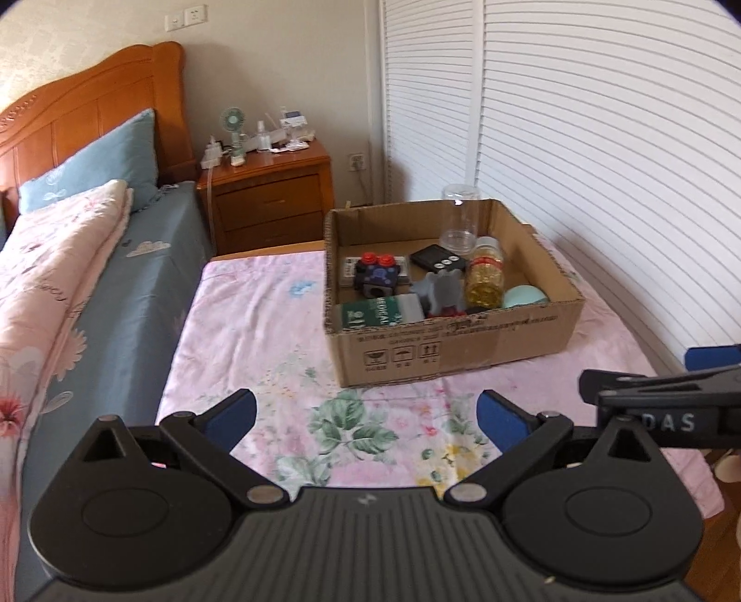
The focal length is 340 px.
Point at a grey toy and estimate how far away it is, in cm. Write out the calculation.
Location: (441, 291)
Edge pixels: (418, 296), (463, 291)
Apparent span = √((463 - 418)² + (296 - 291)²) = 45 px
True span ≈ 4.4 cm
Depth = focal length · true span / apparent span = 340 · 4.4 / 45 = 33.2 cm
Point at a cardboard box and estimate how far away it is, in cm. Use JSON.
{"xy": [433, 348], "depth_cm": 29.9}
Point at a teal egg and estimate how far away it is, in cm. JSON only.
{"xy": [521, 295], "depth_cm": 35.5}
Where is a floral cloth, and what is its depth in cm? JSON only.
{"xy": [93, 218], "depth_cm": 72.0}
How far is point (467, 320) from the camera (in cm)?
28.2
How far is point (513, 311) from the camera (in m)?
0.28
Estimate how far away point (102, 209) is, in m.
0.76
